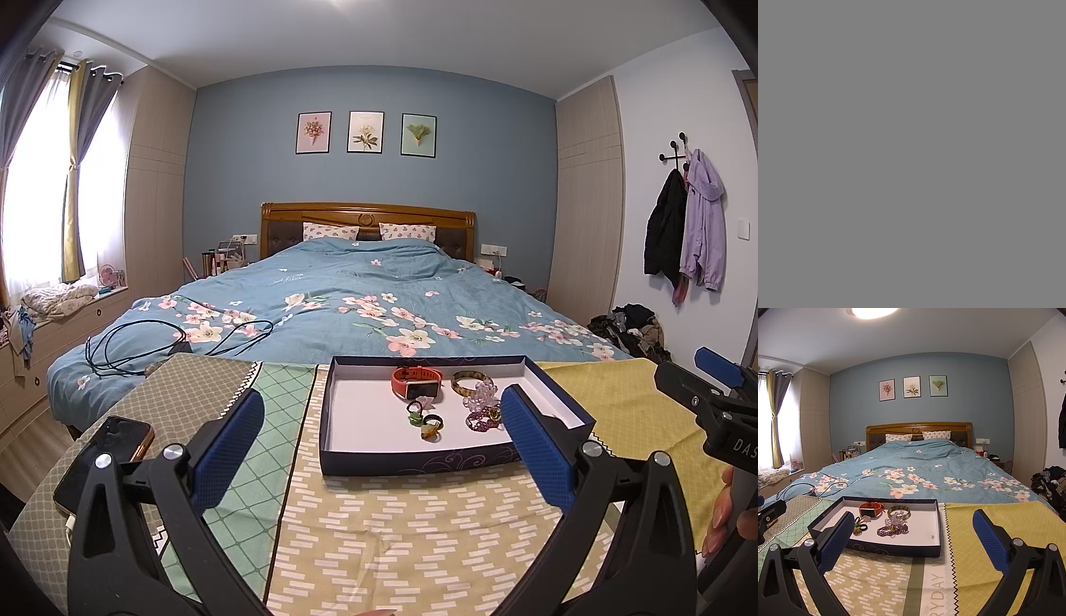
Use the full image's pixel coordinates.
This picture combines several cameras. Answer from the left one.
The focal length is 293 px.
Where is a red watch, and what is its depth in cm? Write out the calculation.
Pixel: (416, 383)
Opposite edges: (390, 383), (441, 383)
Size in the image = 441 - 390 = 51 px
True size ≈ 6.4 cm
Distance = focal length · true size / size in the image = 293 · 6.4 / 51 = 36.8 cm
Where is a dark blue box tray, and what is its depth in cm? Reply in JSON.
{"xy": [416, 461], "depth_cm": 22.8}
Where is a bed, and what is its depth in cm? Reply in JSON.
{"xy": [360, 308], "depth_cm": 84.8}
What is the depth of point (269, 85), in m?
2.01
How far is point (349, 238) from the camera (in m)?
2.20
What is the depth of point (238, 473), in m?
0.21
